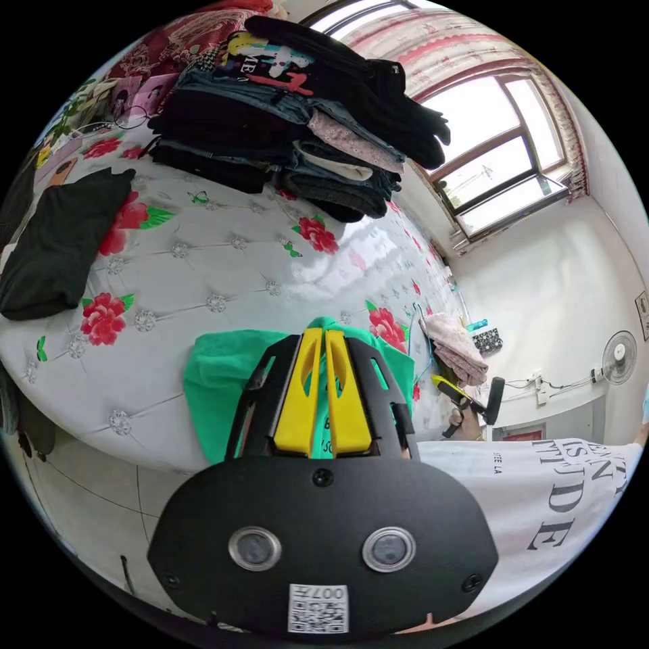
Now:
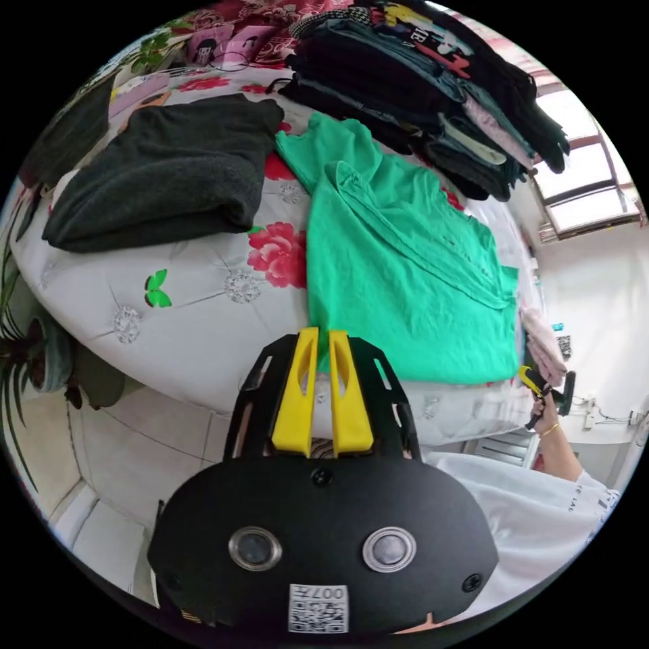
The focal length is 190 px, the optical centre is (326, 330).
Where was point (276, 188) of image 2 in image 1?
[106, 263]
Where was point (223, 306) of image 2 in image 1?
[69, 361]
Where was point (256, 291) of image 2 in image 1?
[82, 349]
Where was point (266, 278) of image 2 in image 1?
[89, 339]
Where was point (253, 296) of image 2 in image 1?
[81, 353]
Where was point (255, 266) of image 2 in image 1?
[84, 330]
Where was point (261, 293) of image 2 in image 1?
[85, 350]
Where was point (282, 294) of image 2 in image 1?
[97, 350]
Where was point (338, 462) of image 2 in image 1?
on the gripper
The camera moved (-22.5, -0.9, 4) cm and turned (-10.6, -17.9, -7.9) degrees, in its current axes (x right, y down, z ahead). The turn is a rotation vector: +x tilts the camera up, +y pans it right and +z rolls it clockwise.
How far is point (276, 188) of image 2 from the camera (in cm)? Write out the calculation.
In image 1: (106, 263)
Lens distortion: too large to triangulate
Depth by eye ≈ 21.3 cm
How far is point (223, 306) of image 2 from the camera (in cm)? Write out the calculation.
In image 1: (69, 361)
Lens distortion: too large to triangulate
Depth by eye ≈ 17.4 cm
